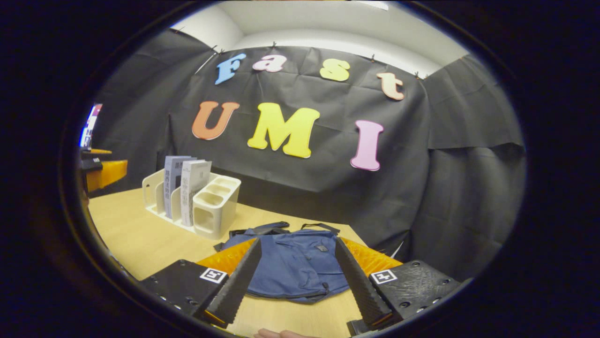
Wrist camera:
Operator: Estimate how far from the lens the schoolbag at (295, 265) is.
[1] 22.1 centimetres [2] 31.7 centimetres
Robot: 2
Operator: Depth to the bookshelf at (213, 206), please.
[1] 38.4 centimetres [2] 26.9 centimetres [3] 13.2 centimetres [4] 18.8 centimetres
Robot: 1
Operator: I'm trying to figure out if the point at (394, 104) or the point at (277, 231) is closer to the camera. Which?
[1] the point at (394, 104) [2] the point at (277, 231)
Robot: 2
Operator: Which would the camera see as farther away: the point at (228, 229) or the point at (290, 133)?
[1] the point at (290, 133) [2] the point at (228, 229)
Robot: 1
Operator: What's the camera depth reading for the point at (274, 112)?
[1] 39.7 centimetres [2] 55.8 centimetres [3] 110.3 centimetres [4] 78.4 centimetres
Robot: 4
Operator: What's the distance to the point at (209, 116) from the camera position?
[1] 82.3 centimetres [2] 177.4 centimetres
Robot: 1
